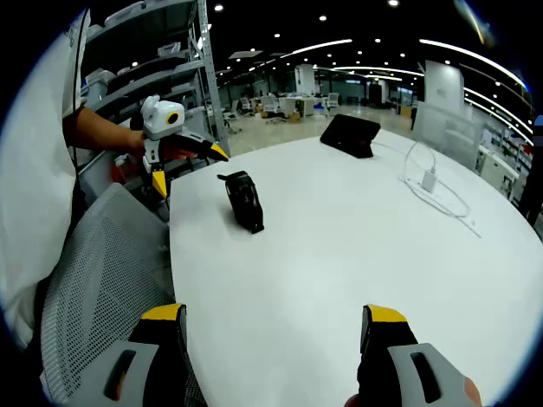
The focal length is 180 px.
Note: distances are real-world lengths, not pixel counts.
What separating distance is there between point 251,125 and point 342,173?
419.4cm

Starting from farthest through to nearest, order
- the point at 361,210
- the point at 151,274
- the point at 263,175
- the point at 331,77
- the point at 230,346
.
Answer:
1. the point at 331,77
2. the point at 263,175
3. the point at 361,210
4. the point at 151,274
5. the point at 230,346

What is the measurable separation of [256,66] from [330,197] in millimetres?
6162

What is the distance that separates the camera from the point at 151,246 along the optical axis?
29.6cm

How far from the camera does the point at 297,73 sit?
4592 millimetres

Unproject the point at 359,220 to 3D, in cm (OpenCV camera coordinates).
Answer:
(16.1, 2.9, 30.5)

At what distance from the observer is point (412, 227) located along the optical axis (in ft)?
0.885

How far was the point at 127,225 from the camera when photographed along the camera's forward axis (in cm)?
25.6

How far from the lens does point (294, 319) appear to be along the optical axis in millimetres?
181

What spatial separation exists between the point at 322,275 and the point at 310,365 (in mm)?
122

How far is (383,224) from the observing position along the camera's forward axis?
28.7 centimetres

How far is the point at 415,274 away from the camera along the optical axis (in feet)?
0.639

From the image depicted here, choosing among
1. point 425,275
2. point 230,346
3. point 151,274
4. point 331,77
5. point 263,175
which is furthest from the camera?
point 331,77

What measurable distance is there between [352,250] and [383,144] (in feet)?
2.049

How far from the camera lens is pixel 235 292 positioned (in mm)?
220

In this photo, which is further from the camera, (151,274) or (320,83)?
(320,83)

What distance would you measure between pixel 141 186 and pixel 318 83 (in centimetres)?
580.0

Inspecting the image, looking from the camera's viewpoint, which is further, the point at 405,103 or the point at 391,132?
the point at 405,103

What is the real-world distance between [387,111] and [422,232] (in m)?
6.035

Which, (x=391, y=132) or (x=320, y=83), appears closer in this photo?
(x=391, y=132)

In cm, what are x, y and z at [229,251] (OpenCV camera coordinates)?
(-6.8, 7.6, 28.1)

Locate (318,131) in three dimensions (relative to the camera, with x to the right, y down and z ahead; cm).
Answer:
(89.3, -141.0, 327.6)

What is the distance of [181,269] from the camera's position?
10.10 inches
